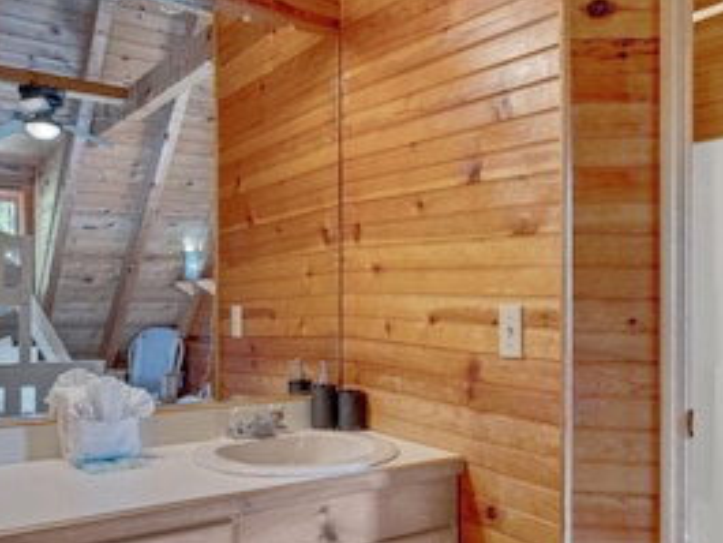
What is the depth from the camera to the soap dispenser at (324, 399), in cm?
210.0
